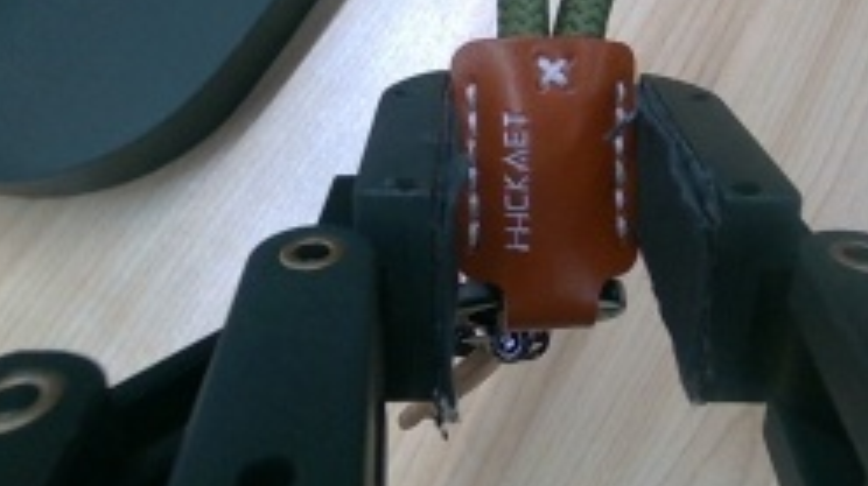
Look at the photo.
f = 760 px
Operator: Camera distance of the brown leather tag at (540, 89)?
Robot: about 9.0 cm
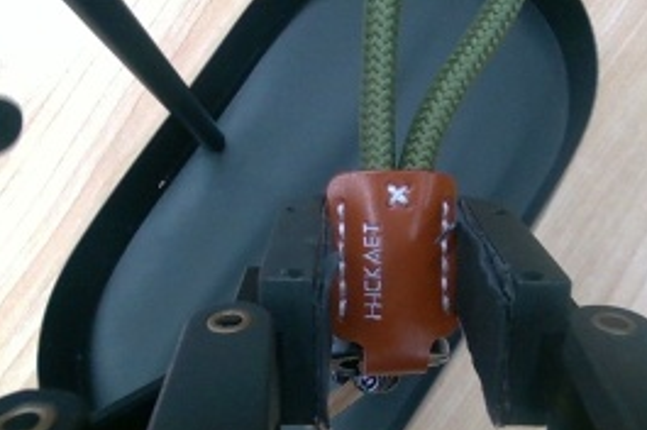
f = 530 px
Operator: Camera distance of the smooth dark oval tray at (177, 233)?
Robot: about 25.1 cm
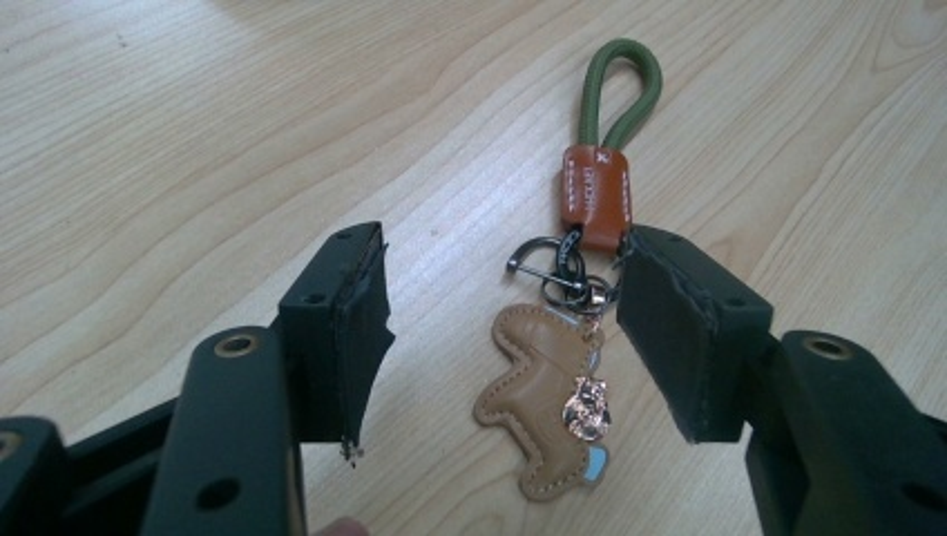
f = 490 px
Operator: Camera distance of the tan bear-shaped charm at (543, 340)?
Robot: about 15.2 cm
